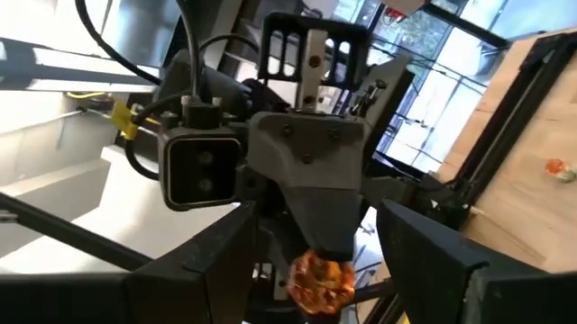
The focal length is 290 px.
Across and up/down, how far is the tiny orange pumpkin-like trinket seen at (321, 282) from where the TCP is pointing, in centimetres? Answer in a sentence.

It needs 0.1 centimeters to the left and 2.1 centimeters down.

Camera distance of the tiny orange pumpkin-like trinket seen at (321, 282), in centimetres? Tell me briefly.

Close to 10.3 centimeters.

